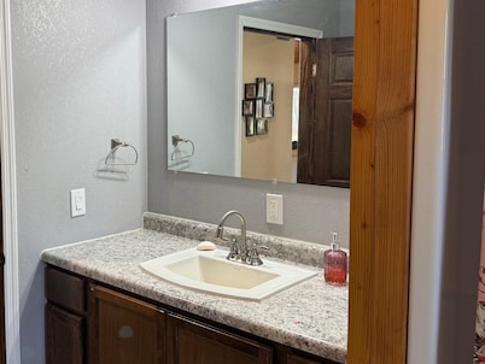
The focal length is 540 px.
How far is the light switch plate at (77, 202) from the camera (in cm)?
243.2
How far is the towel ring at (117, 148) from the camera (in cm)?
256.4
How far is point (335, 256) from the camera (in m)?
1.86
